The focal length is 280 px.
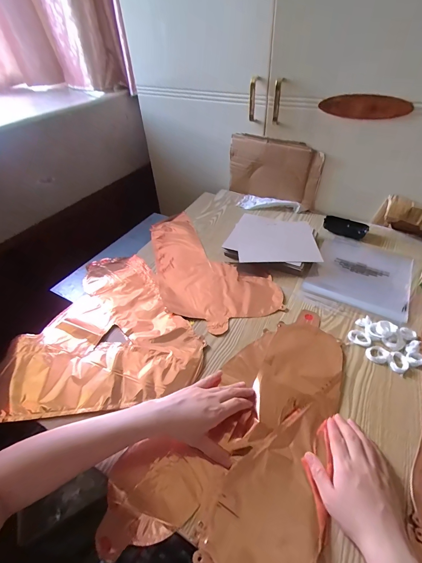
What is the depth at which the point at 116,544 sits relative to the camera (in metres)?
0.347

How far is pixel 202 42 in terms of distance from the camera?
3.641 feet

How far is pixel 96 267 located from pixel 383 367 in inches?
25.50

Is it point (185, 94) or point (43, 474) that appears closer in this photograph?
point (43, 474)

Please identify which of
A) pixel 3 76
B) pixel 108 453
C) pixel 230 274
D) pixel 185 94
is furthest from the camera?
pixel 3 76

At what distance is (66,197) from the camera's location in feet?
3.974

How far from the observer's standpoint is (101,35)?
3.599 ft

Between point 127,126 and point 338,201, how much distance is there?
1.026 meters

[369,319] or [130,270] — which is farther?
[130,270]

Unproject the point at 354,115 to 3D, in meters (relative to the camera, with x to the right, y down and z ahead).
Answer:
(0.353, -0.408, 0.680)

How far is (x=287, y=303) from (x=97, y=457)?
420 mm

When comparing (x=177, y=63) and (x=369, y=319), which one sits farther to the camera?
(x=177, y=63)

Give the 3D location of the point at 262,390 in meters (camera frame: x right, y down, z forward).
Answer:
(0.082, 0.175, 0.444)

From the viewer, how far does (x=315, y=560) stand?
304 millimetres

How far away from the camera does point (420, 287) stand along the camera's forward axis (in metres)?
0.599

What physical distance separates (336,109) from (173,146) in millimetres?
733

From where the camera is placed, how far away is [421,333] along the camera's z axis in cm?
51.4

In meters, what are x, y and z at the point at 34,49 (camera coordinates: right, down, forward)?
(-0.830, -1.088, 1.301)

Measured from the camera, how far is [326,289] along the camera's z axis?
1.999 feet

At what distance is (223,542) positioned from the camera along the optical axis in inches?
12.48

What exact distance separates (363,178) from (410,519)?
722 millimetres

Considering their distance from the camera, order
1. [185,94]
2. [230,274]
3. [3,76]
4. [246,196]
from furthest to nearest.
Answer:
[3,76]
[185,94]
[246,196]
[230,274]

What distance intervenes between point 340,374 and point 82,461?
15.53 inches
